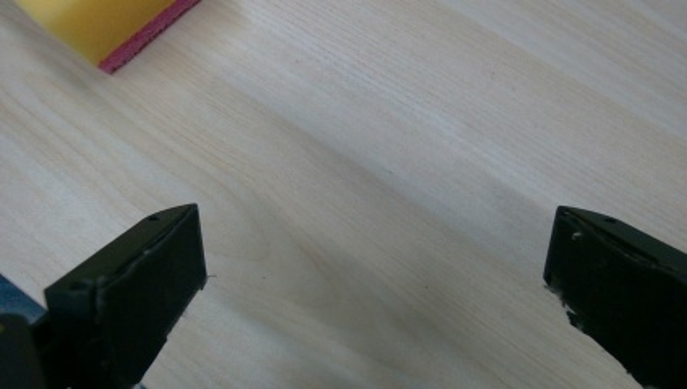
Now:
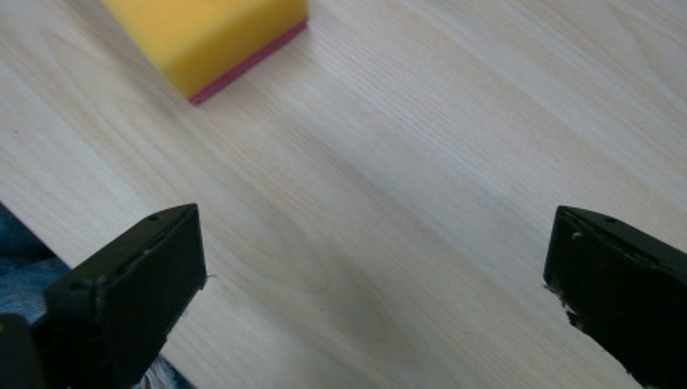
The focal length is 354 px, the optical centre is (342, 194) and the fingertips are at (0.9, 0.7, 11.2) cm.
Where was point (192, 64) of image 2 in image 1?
[87, 20]
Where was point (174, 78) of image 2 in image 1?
[69, 39]
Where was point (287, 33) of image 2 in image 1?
out of view
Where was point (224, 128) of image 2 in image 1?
[144, 95]
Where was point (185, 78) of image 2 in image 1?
[85, 39]
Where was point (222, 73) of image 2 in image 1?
[133, 34]
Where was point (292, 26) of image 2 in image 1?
out of view
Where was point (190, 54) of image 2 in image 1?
[80, 8]
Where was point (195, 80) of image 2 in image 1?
[98, 41]
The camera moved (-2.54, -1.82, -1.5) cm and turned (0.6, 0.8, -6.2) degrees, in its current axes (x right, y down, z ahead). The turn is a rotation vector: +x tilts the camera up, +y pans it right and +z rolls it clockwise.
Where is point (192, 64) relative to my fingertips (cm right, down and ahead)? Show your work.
In image 1: (87, 20)
Lens distortion: small
With the camera's turn undone = (87, 20) rotated by (-0.6, -0.8, 6.2) degrees = (101, -4)
Disparity in x = 101 - 192 = -91 px
Pixels from centre = 101 - 342 = -241 px
Depth = (focal length · move right - pixels from centre · move ahead) / disparity = (354 · (-2.54) - (-241) · (-1.5)) / (-91) = (-899.16 - 361.5) / (-91) = -1260.66 / (-91) = 13.9 cm
Right of the camera = (x - centre x) · depth / focal length = (192 - 342) · 13.9 / 354 = -5.9 cm
Down from the camera = (y - centre y) · depth / focal length = (64 - 194) · 13.9 / 354 = -5.1 cm
Offset = (right, down, depth) - fingertips = (-5.9, -5.1, 13.9) - (0.9, 0.7, 11.2) = (-6.8, -5.8, 2.7) cm
Between the fingers? no
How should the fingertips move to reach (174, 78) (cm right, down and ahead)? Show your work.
In image 1: (69, 39)
Lens distortion: small
With the camera's turn undone = (69, 39) rotated by (-0.6, -0.8, 6.2) degrees = (81, 13)
Disparity in x = 81 - 174 = -93 px
Pixels from centre = 81 - 342 = -261 px
Depth = (focal length · move right - pixels from centre · move ahead) / disparity = (354 · (-2.54) - (-261) · (-1.5)) / (-93) = (-899.16 - 391.5) / (-93) = -1290.66 / (-93) = 13.9 cm
Right of the camera = (x - centre x) · depth / focal length = (174 - 342) · 13.9 / 354 = -6.6 cm
Down from the camera = (y - centre y) · depth / focal length = (78 - 194) · 13.9 / 354 = -4.6 cm
Offset = (right, down, depth) - fingertips = (-6.6, -4.6, 13.9) - (0.9, 0.7, 11.2) = (-7.5, -5.3, 2.7) cm
Between the fingers? no
